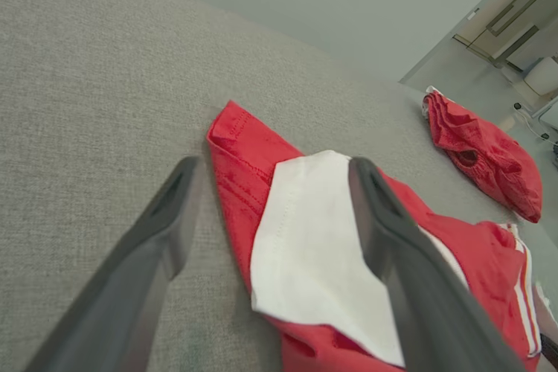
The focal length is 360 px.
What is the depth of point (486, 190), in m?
0.421
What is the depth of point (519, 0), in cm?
320.1
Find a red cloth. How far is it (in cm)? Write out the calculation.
Pixel: (486, 154)
Endpoints: (426, 97), (541, 205)
Size in the image = √((541 - 426)² + (205 - 97)²) = 158 px
True size ≈ 18.4 cm
Distance = focal length × true size / size in the image = 360 × 18.4 / 158 = 41.9 cm
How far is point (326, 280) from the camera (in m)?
0.179
